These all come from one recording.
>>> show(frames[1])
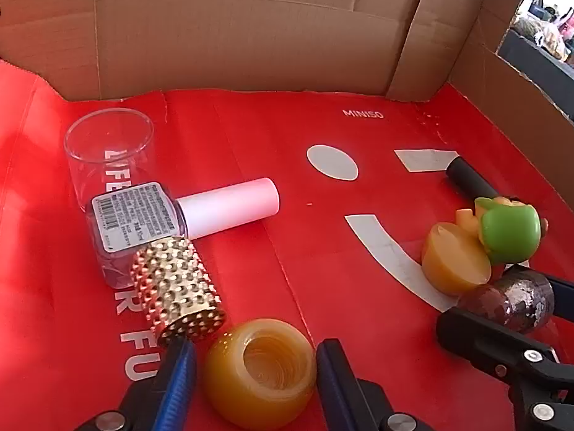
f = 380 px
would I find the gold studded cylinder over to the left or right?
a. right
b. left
b. left

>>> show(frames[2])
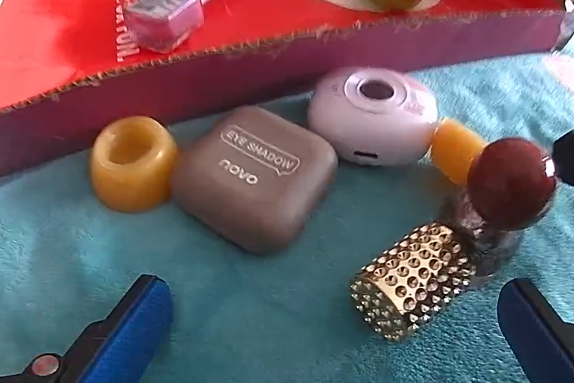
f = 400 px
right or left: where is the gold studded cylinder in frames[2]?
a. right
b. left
a. right

